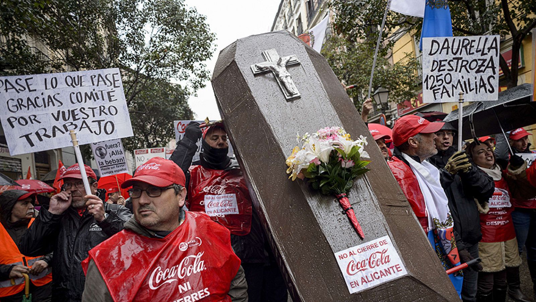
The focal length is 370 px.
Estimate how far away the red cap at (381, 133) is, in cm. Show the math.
Edge pixels: (368, 128), (392, 135)
Physical size: about 30.1 cm
Size in the image = sqrt((392 - 368)^2 + (135 - 128)^2) = 25 px
Distance from the camera = focal length * physical size / size in the image = 370 * 30.1 / 25 = 445.5 cm
